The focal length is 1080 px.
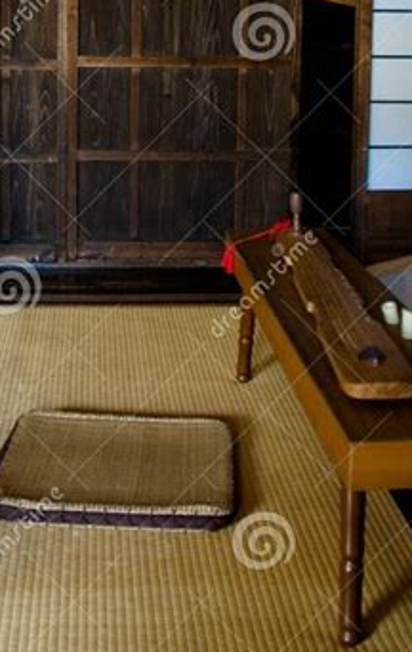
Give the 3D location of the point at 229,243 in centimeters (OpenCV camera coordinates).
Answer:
(8, -28, 367)

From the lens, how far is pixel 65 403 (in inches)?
135

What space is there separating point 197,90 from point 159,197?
0.57m

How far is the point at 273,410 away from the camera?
3.41 meters

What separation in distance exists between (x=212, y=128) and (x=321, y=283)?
2.48 meters

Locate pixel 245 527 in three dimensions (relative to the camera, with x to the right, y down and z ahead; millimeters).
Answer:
(92, 482, 2719)

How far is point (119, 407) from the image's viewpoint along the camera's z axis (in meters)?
3.41

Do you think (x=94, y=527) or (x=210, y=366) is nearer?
(x=94, y=527)

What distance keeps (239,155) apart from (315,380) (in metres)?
3.06

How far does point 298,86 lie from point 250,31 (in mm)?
361

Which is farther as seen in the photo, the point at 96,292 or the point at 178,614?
the point at 96,292

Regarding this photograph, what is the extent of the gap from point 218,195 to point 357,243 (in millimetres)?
854

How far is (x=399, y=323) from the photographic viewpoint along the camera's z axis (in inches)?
109

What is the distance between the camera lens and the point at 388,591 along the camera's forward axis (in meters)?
2.49

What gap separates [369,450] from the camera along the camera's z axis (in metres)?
2.15

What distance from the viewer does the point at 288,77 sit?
17.2ft

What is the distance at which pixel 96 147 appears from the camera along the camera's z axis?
5269 mm

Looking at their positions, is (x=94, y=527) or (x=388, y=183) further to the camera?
(x=388, y=183)

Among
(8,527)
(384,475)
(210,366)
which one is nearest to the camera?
(384,475)

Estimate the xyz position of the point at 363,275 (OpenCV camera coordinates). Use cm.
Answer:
(46, -15, 321)

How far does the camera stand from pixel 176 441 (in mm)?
3098

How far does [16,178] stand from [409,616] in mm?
3486

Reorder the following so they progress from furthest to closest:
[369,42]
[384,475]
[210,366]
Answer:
[369,42] → [210,366] → [384,475]
